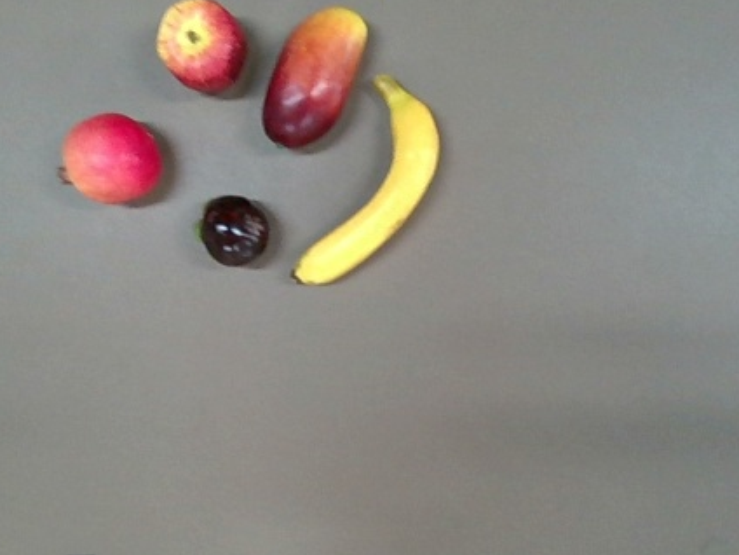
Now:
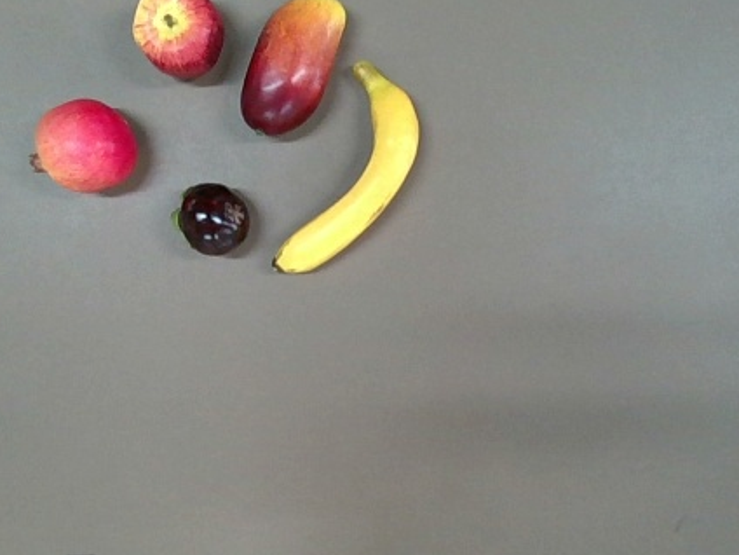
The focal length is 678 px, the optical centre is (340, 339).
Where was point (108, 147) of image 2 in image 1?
[132, 160]
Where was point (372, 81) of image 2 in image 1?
[392, 94]
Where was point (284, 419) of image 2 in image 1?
[302, 429]
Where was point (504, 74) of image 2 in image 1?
[526, 86]
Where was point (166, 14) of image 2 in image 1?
[189, 31]
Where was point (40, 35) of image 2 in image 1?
[70, 51]
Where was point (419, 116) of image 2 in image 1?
[439, 129]
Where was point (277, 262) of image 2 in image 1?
[296, 274]
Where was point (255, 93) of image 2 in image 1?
[276, 107]
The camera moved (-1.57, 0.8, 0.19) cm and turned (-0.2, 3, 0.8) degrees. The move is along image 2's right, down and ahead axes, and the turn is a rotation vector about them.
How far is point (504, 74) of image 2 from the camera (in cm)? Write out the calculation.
In image 1: (526, 86)
Lens distortion: small
Corrected for the turn = (526, 86) rotated by (0.2, -3, -0.8) degrees = (485, 84)
Disparity in x = 485 - 504 = -19 px
Pixels from centre = 485 - 340 = 145 px
Depth = (focal length × move right - pixels from centre × move ahead) / disparity = (678 × (-1.57) - 145 × 0.19) / (-19) = (-1064.46 - 27.55) / (-19) = -1092.01 / (-19) = 57.5 cm
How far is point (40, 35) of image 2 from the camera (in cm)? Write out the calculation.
In image 1: (70, 51)
Lens distortion: small
Corrected for the turn = (70, 51) rotated by (0.2, -3, -0.8) degrees = (23, 46)
Disparity in x = 23 - 40 = -17 px
Pixels from centre = 23 - 340 = -317 px
Depth = (focal length × move right - pixels from centre × move ahead) / disparity = (678 × (-1.57) - (-317) × 0.19) / (-17) = (-1064.46 - (-60.23)) / (-17) = -1004.23 / (-17) = 59.1 cm
